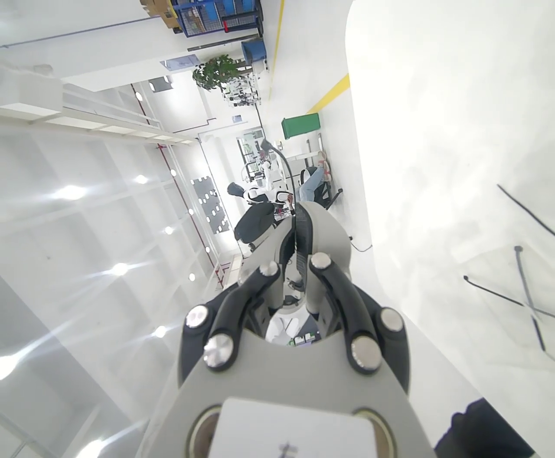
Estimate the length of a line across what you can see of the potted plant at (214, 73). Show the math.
True span ≈ 111.9 cm
Edge pixels: (197, 84), (237, 61)
Span in pixels = √((237 - 197)² + (84 - 61)²) = 46 px
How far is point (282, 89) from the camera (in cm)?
376.3
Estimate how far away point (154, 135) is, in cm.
562.1
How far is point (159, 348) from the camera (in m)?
4.354
